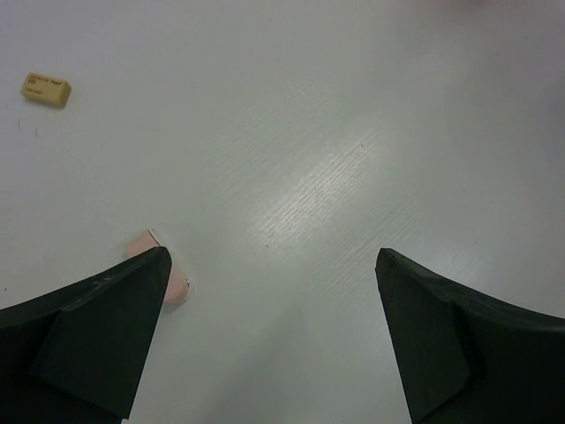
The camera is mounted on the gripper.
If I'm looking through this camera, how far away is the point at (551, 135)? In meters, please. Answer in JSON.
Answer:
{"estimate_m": 0.369}
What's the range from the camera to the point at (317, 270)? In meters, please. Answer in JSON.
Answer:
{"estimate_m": 0.308}
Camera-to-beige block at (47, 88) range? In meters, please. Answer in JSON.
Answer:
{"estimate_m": 0.298}
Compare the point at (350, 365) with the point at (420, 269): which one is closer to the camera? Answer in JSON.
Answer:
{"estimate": "point at (420, 269)"}
